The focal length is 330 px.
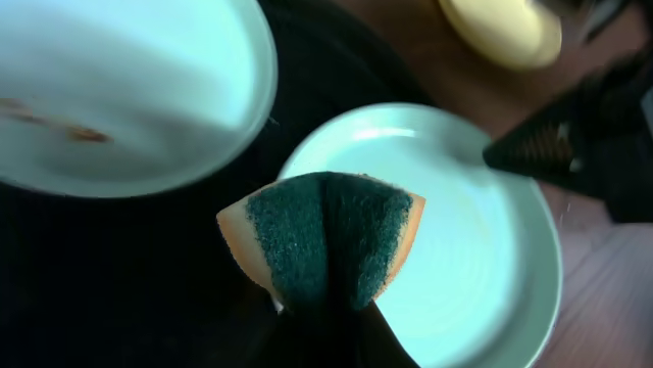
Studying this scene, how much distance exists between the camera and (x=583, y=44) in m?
0.466

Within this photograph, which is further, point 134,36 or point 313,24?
point 313,24

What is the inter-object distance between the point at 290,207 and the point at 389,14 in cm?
31.0

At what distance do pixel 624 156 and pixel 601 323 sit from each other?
22.4 cm

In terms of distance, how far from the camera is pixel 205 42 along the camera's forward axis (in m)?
0.219

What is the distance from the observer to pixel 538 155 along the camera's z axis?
0.202 m

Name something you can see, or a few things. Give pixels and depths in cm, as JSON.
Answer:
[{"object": "folded sponge", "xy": [323, 237], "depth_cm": 7.8}]

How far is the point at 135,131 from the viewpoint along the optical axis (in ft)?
0.646

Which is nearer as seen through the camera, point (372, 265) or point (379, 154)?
point (372, 265)

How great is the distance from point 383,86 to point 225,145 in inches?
5.67

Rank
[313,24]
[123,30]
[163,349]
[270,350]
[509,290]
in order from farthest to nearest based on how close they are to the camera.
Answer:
1. [313,24]
2. [509,290]
3. [123,30]
4. [163,349]
5. [270,350]

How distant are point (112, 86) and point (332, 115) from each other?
0.470 ft

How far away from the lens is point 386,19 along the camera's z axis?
1.058 ft

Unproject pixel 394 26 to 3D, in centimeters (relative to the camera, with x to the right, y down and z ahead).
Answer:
(6.4, -15.6, 32.3)

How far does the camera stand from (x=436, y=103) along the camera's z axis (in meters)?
0.304

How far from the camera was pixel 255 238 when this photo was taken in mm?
77

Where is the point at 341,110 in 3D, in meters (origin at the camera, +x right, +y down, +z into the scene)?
(0.010, -0.058, 0.258)

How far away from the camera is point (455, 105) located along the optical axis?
31.9 centimetres
